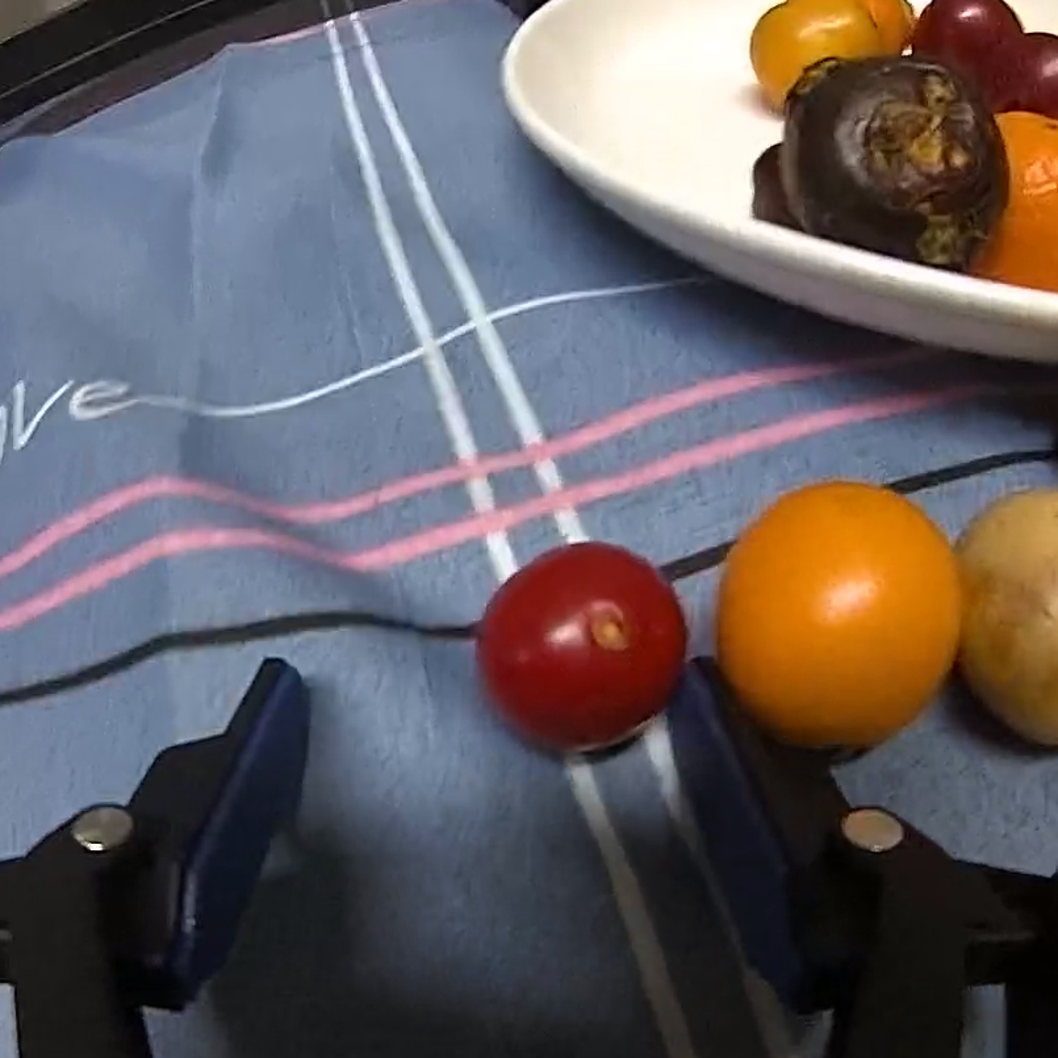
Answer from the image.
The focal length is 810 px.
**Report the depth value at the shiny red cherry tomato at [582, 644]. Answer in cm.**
10.2

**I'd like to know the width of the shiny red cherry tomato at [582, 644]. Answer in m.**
0.030

